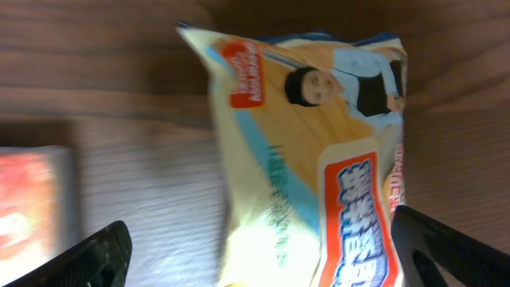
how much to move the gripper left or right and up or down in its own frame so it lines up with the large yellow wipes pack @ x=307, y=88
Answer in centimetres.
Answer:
right by 2.3, up by 4.7
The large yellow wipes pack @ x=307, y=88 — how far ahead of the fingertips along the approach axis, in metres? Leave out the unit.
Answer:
0.035
